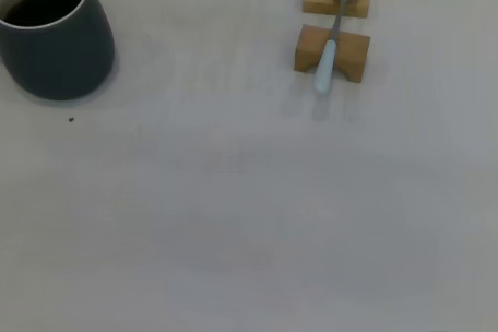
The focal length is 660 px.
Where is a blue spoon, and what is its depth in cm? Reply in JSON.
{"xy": [331, 40], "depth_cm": 55.8}
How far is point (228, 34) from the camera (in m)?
0.609
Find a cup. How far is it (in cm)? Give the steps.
Position in the image: (48, 34)
Endpoints: (1, 59), (100, 2)
Span in pixels = sqrt((100 - 1)^2 + (59 - 2)^2) = 114 px
Physical span ≈ 9.3 cm
Depth = focal length * physical span / span in pixels = 660 * 9.3 / 114 = 53.8 cm
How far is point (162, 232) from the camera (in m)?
0.510
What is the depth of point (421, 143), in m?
0.555
